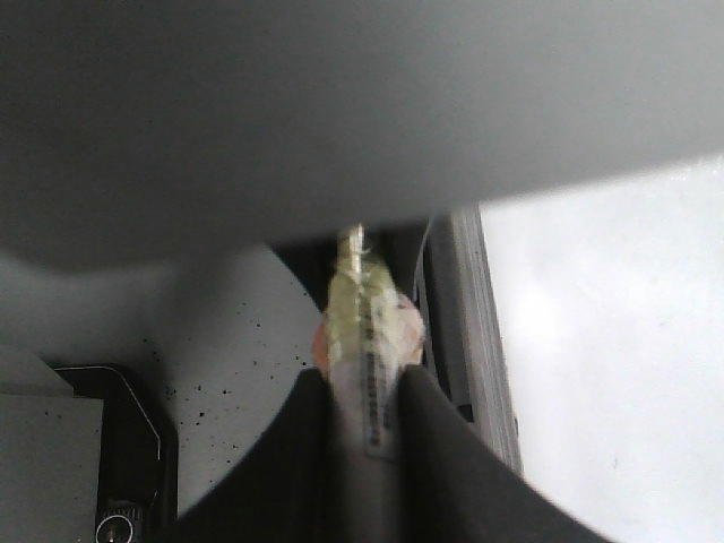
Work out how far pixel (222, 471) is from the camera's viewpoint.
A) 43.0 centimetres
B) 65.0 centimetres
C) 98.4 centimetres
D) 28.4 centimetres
C
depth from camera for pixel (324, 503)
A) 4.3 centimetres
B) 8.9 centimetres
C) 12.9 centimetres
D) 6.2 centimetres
B
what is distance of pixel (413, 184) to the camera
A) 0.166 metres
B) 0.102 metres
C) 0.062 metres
C
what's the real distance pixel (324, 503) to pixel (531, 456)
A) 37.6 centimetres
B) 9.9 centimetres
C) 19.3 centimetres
C
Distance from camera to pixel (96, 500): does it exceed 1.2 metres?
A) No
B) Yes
A
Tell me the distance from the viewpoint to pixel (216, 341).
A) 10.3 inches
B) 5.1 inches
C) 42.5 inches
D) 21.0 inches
C
